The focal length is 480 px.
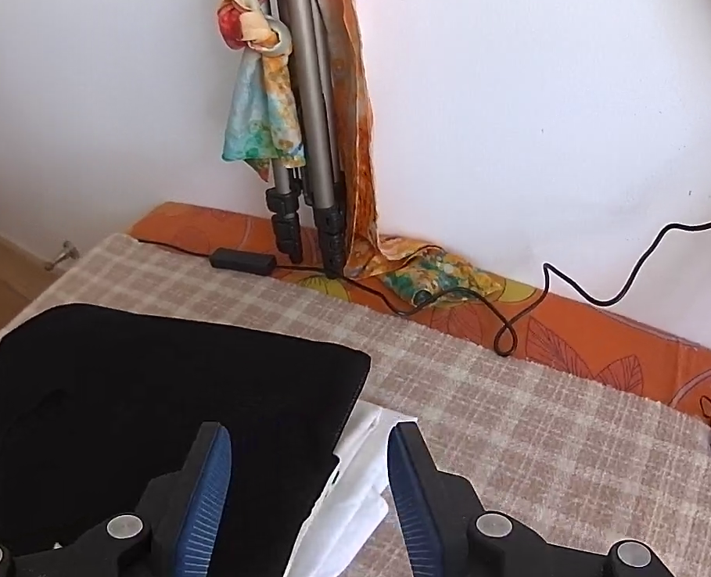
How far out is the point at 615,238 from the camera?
1.054ft

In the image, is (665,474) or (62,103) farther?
(62,103)

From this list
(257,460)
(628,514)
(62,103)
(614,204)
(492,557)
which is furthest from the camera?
(62,103)

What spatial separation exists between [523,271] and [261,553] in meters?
0.304

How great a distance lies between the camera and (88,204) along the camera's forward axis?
2.423 feet

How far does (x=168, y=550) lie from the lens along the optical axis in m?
0.065

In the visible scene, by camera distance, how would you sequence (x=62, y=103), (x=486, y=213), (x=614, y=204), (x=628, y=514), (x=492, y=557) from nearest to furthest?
(x=492, y=557)
(x=628, y=514)
(x=614, y=204)
(x=486, y=213)
(x=62, y=103)

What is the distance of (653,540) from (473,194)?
0.916ft

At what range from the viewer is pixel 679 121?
0.242 m

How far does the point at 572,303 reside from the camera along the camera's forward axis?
0.373 metres

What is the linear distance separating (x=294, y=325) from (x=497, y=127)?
21.8cm

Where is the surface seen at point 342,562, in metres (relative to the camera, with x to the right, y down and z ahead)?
(-0.004, 0.138, 0.216)

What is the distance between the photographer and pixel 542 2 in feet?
0.801

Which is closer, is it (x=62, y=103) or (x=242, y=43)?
(x=242, y=43)

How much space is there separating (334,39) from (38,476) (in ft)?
1.096

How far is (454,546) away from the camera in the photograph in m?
0.073

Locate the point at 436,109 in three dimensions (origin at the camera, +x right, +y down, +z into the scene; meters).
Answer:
(0.061, -0.131, 0.335)

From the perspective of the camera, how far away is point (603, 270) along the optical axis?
0.342m

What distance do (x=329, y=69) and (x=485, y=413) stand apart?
0.256 m

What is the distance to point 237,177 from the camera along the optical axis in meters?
0.501

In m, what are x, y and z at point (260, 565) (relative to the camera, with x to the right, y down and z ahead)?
(-0.036, 0.110, 0.167)

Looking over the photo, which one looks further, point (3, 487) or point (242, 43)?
point (242, 43)

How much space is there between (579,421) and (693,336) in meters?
0.145
